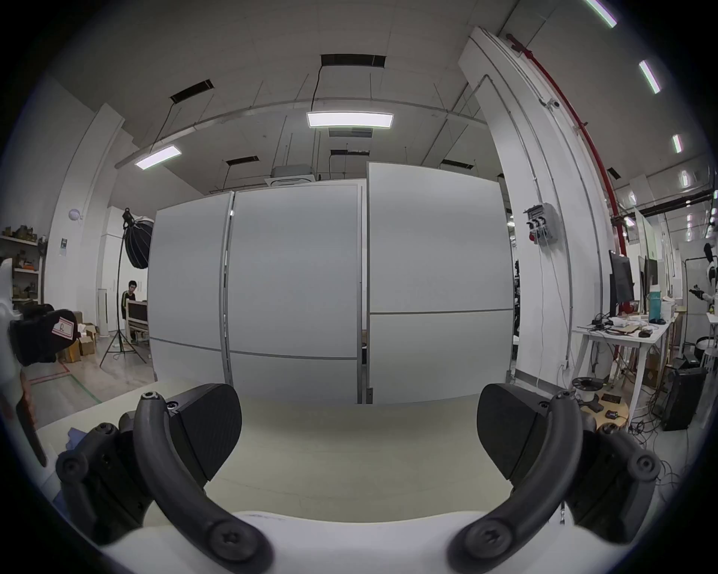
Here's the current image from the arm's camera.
Tell me how far into the scene point (x=276, y=197) sits, measured from the camera. Answer in meters.

1.41

Tell me how far into the scene point (x=499, y=150) sits, measured from the camera. Answer in meters.

2.10

Tell me how far into the scene point (x=466, y=204) sits, measured from the camera. Answer in meters.

1.45

Tell me how far into the scene point (x=221, y=135) sits, measured from the camera. Answer in meters.

4.29

Tell me how far into the scene point (x=499, y=230) sits, measured from the camera. Answer in meters.

1.45

Tell me how far into the scene point (x=266, y=124) sits, measured from the camera. Answer in meters.

4.31

